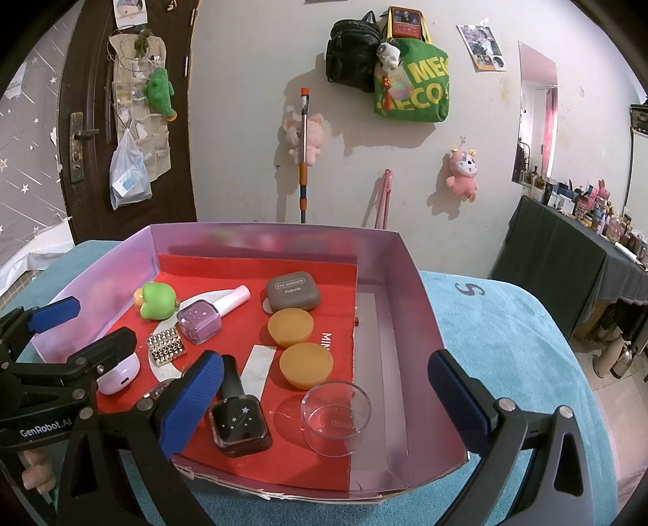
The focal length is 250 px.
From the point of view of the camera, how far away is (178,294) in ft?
0.825

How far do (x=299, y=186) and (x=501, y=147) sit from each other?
1.073 meters

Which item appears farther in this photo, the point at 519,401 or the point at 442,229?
the point at 442,229

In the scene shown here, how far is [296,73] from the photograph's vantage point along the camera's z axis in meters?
0.846

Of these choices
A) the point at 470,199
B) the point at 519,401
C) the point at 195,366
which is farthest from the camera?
the point at 470,199

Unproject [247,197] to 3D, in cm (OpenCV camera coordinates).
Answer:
(-41.3, -44.5, 123.1)

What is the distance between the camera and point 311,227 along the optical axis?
25.0 centimetres

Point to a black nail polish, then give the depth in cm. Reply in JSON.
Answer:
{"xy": [241, 421], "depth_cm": 12.3}

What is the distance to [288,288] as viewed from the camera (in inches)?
9.20

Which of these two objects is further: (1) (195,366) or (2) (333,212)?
(2) (333,212)

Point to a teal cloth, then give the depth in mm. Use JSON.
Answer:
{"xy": [506, 324], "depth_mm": 225}

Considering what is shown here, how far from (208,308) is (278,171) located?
1093mm

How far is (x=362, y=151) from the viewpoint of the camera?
1030mm

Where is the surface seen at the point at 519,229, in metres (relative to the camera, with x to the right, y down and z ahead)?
(1.029, -0.272, 0.998)

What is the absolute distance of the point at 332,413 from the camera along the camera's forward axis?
0.491 ft

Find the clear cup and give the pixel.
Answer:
[336, 419]

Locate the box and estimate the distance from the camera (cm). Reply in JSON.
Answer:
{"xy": [421, 307], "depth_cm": 15.6}

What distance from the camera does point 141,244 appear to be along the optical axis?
25.1cm

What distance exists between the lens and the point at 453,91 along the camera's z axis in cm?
78.2

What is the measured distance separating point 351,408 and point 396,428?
0.114 feet

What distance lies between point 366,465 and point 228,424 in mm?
86
